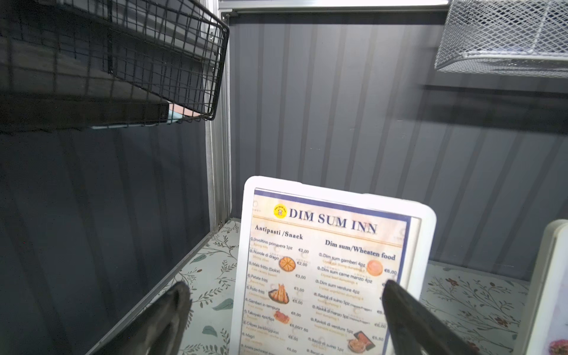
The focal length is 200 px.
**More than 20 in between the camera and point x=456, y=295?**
No.

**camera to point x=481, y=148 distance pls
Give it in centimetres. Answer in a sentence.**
Point x=481, y=148 lies at roughly 37.9 cm from the camera.

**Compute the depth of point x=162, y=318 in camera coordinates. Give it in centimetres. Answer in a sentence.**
The distance from the camera to point x=162, y=318 is 7.5 cm.

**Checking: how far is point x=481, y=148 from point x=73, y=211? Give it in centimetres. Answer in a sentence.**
The distance from point x=481, y=148 to point x=73, y=211 is 64.1 cm.

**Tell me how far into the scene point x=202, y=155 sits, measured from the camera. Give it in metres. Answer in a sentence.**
Relative to the camera, point x=202, y=155 sits at a depth of 0.444 m.

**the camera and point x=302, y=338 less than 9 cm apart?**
No.

